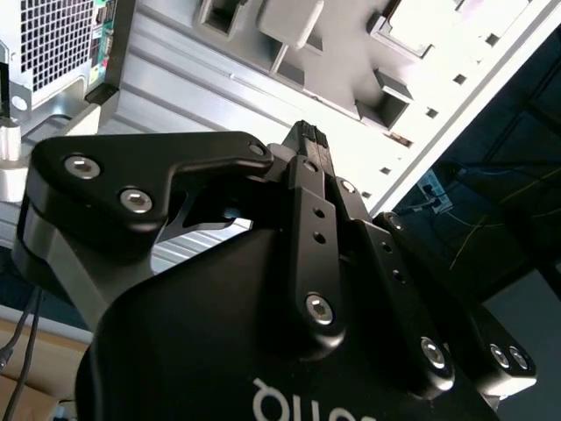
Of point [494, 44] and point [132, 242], point [132, 242] is higher.
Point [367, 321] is 0.298 metres above the work surface.
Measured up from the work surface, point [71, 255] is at 0.300 metres.
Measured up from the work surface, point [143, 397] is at 0.327 metres.
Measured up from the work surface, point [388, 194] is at 0.000 metres.
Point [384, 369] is 0.310 metres above the work surface.
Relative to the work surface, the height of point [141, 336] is 0.318 metres.
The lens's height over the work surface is 0.347 metres.
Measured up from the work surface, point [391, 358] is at 0.308 metres.
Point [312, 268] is 0.294 metres above the work surface.
